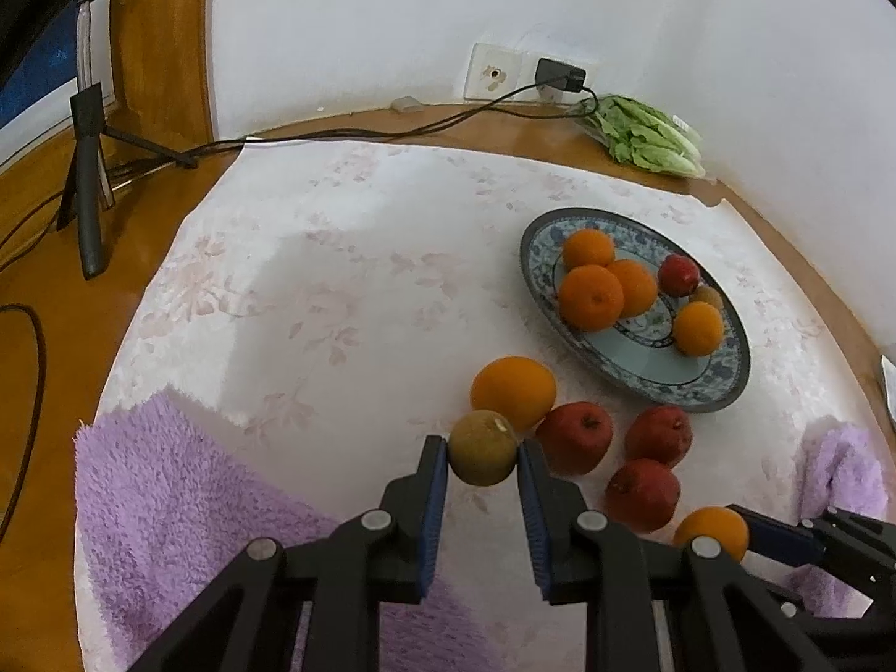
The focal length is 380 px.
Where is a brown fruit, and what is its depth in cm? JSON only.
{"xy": [482, 446], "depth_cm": 11.2}
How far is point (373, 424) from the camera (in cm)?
15.3
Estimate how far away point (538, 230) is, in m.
0.238
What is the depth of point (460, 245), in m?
0.235
